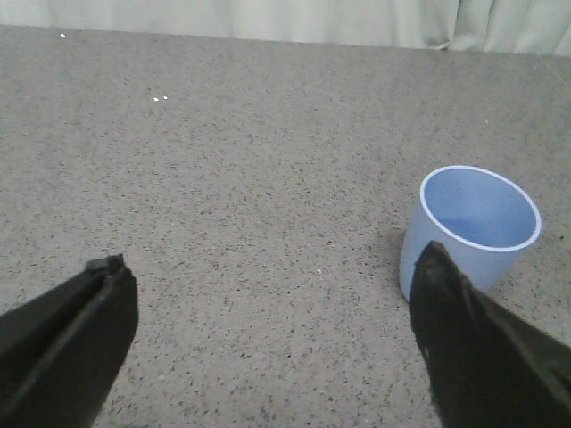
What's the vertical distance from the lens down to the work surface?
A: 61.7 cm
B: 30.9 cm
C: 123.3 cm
B
